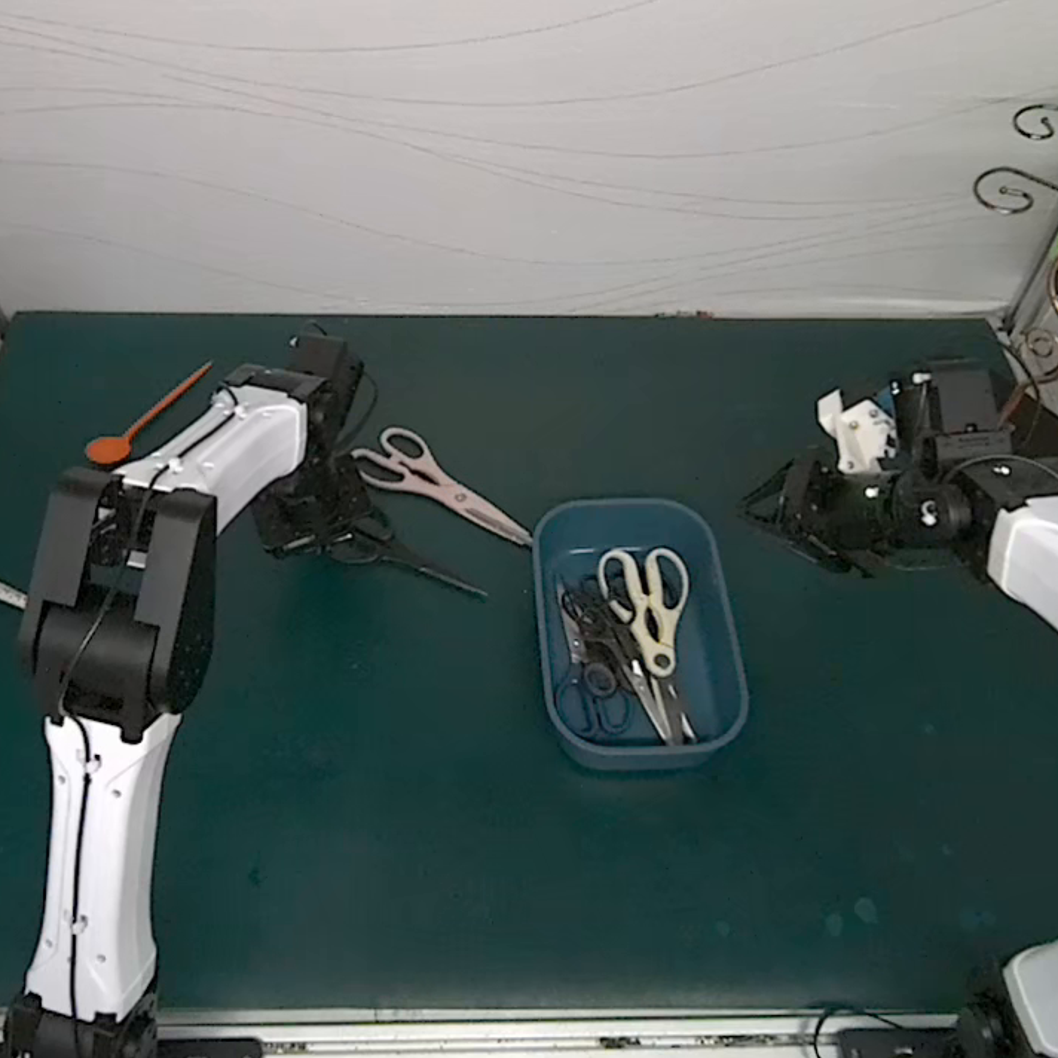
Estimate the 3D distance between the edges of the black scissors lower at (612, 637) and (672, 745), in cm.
10.1
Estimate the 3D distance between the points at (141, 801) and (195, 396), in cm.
60.0
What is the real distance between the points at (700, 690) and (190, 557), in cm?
53.1
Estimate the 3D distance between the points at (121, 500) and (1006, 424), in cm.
89.1
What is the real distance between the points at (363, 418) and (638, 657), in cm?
31.8
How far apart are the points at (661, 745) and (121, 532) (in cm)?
50.0
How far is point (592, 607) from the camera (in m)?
1.00
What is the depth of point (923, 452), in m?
0.73
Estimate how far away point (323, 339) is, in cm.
90.6
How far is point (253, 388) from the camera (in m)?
0.79
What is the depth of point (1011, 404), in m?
1.09
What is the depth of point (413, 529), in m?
1.06
